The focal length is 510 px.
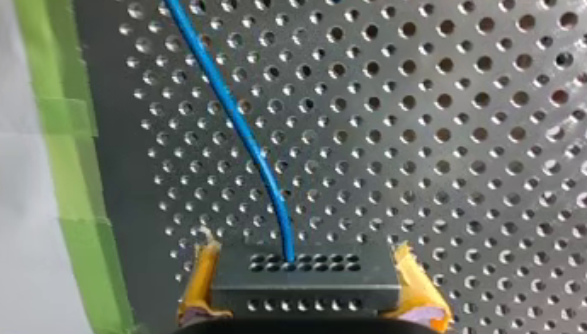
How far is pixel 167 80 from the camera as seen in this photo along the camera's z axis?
12.96 inches

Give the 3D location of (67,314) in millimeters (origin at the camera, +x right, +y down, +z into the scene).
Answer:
(-194, 126, 437)

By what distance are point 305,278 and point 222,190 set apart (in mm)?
245

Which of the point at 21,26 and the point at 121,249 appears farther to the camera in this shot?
the point at 121,249

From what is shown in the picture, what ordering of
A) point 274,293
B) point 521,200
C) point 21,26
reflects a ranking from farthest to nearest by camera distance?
point 21,26, point 521,200, point 274,293

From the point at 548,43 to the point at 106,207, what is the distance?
0.307 metres

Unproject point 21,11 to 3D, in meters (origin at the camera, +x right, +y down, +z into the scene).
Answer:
(-0.173, -0.099, 0.334)

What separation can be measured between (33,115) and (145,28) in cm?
11.4

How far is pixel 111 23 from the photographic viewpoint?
0.323 meters

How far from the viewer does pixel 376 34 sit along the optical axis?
29.4 centimetres

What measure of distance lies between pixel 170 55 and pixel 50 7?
0.272 feet

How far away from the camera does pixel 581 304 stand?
322mm

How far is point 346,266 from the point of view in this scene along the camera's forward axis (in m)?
0.115

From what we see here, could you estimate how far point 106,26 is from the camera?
1.065ft

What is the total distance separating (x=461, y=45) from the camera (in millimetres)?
284

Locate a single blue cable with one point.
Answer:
(235, 118)

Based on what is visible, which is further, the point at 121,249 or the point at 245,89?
the point at 121,249

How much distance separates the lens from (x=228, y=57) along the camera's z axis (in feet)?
1.032
